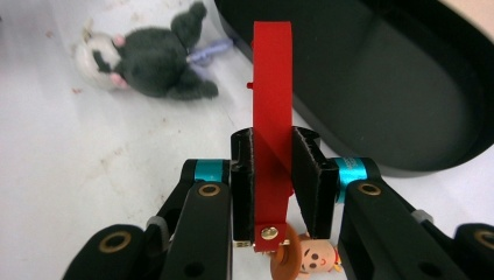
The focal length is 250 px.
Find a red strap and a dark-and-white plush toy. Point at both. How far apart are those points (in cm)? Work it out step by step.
Red strap: at (272, 86), depth ≈ 10.0 cm
Dark-and-white plush toy: at (141, 61), depth ≈ 21.0 cm
Offset in the image plane ≈ 10.7 cm
Depth offset = 21.0 - 10.0 = 11.0 cm
Distance = sqrt(offset in the image plane^2 + depth offset^2) = sqrt(10.7^2 + 11.0^2) = 15.3 cm
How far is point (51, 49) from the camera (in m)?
0.295
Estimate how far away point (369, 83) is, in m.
0.230
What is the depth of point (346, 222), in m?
0.070
